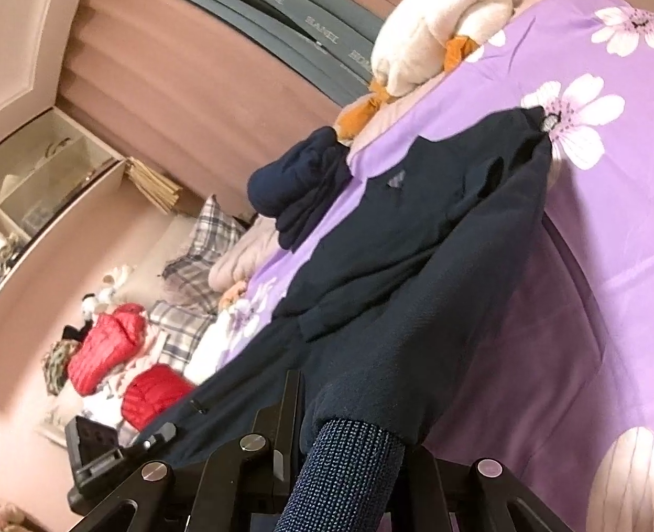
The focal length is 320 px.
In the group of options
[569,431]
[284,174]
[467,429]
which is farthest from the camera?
[284,174]

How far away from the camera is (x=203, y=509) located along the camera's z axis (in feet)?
0.163

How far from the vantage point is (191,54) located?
128.3 centimetres

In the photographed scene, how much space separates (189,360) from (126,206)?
1.302 m

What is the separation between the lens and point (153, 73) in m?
1.360

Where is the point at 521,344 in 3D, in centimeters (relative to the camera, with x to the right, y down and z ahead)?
(13.7, 5.2, 19.3)

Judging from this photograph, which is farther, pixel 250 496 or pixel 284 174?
pixel 284 174

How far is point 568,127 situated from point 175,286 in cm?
137.0

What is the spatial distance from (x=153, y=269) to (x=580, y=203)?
1773mm

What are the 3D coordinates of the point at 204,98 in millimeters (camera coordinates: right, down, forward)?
(-634, -901, 1469)

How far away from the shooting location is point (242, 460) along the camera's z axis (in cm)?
6.8

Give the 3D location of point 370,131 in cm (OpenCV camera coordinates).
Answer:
(11.9, -36.3, 81.9)

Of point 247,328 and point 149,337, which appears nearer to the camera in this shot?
point 247,328

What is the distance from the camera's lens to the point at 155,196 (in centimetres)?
180.7

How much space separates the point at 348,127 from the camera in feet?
3.455

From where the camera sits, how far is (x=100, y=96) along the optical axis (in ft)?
4.774

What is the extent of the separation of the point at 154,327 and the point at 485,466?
131.0 centimetres

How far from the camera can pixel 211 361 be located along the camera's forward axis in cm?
85.8

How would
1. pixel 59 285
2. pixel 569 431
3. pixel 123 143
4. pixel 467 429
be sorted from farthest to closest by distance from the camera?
pixel 123 143 > pixel 59 285 > pixel 467 429 > pixel 569 431

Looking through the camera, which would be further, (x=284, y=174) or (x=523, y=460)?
(x=284, y=174)

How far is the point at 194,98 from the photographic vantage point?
57.74 inches

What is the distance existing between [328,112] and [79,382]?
1.623 m

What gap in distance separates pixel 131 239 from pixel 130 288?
41.7cm
